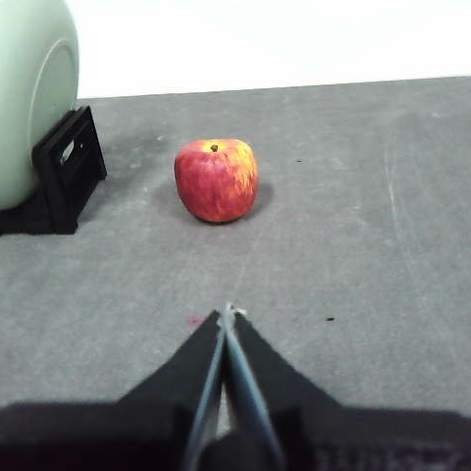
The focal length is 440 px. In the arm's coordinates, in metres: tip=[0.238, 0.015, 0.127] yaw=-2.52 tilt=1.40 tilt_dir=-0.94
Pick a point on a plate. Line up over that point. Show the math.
Plate: pixel (25, 80)
Spot straight below the gripper: below the image
Offset right in the image ≈ -0.148 m
Offset up in the image ≈ 0.243 m
Image right, in the arm's axes = (cos(yaw), sin(yaw)) = (cos(-2.52), sin(-2.52)) = (-0.813, -0.582)
Image up, in the arm's axes = (-sin(yaw), cos(yaw)) = (0.582, -0.813)
Move = offset right × image right + offset up × image up = -0.148 × (-0.813, -0.582) + 0.243 × (0.582, -0.813) = (0.262, -0.111) m
Target = tip + move = (0.238, 0.015) + (0.262, -0.111) = (0.500, -0.096) m
Distance to move = √(0.262² + (-0.111)²) = 0.285 m
Already lined up (within 0.02 m)? 0.285 ≥ 0.02, so no
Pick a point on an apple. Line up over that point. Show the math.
Apple: pixel (215, 169)
Spot straight below the gripper: below the image
Offset right in the image ≈ -0.017 m
Offset up in the image ≈ 0.243 m
Image right, in the arm's axes = (cos(yaw), sin(yaw)) = (cos(-2.52), sin(-2.52)) = (-0.813, -0.582)
Image up, in the arm's axes = (-sin(yaw), cos(yaw)) = (0.582, -0.813)
Move = offset right × image right + offset up × image up = -0.017 × (-0.813, -0.582) + 0.243 × (0.582, -0.813) = (0.155, -0.188) m
Target = tip + move = (0.238, 0.015) + (0.155, -0.188) = (0.393, -0.173) m
Distance to move = √(0.155² + (-0.188)²) = 0.244 m
Already lined up (within 0.02 m)? 0.244 ≥ 0.02, so no
